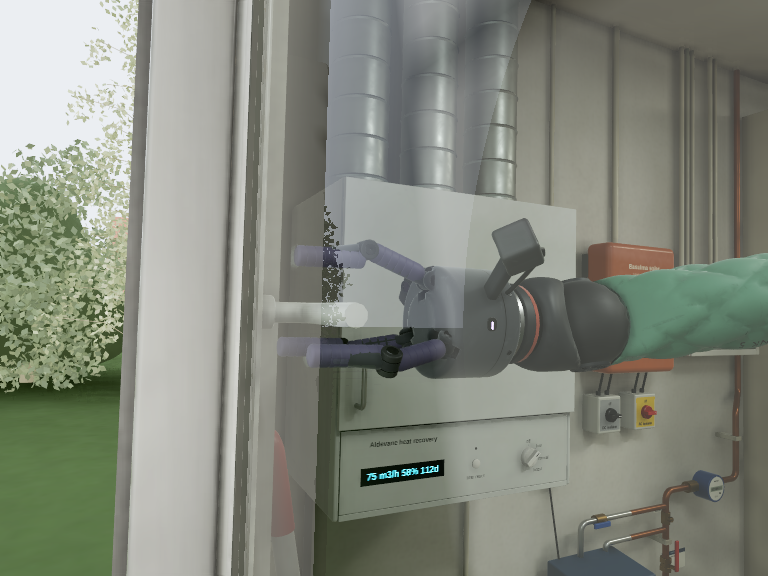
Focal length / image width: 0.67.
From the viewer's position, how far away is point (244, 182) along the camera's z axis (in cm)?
36.7

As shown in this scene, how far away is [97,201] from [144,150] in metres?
9.983

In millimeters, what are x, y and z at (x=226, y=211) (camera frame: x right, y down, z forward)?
(-120, -58, 395)

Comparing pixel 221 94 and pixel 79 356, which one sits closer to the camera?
pixel 221 94

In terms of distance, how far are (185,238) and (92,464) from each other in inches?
208.80

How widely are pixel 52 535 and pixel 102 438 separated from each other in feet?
8.464

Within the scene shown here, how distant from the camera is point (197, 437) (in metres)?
0.381

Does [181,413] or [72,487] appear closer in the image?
[181,413]

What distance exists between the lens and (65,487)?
4142mm

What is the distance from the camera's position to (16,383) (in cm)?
845.6

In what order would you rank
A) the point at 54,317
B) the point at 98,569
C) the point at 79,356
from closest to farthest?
the point at 98,569
the point at 54,317
the point at 79,356

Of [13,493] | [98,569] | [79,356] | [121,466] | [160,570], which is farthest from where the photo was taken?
[79,356]

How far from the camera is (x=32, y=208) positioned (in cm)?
796.4

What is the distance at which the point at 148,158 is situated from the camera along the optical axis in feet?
1.224

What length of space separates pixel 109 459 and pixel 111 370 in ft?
24.166

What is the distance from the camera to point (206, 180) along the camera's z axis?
0.389 m

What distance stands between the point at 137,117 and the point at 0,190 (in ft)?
33.995

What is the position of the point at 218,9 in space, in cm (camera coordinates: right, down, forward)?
(-12.6, -21.2, 39.6)

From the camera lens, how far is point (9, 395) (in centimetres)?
810.7

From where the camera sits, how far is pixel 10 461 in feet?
15.671

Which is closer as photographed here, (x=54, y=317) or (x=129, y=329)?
(x=129, y=329)

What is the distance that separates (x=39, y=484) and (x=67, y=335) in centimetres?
453.7

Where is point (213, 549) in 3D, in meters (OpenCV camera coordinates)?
(-0.126, 0.193, 0.384)
